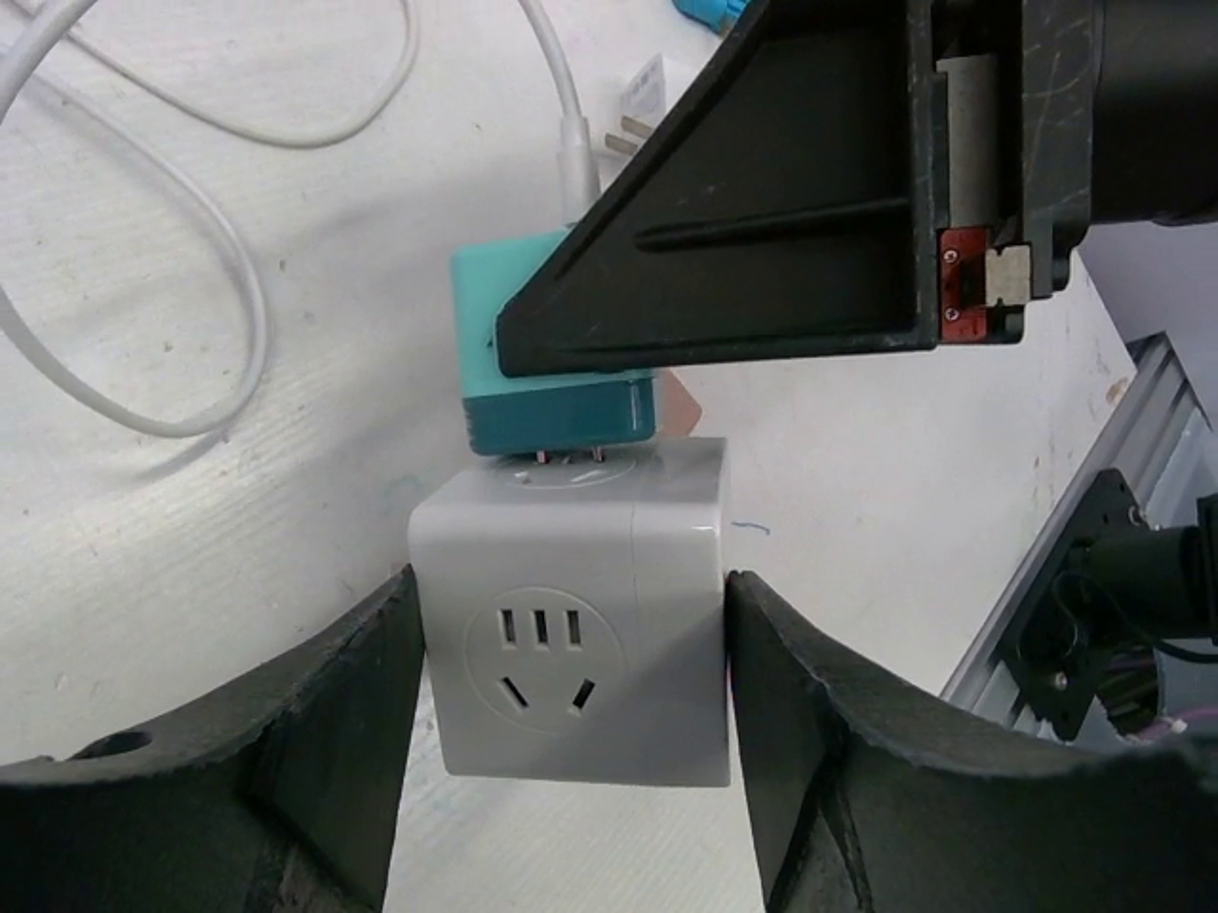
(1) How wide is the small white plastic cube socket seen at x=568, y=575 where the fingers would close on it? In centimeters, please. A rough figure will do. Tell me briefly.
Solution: Maybe 6 centimeters.
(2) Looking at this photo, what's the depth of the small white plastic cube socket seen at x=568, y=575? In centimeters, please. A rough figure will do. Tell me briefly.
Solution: Maybe 13 centimeters.
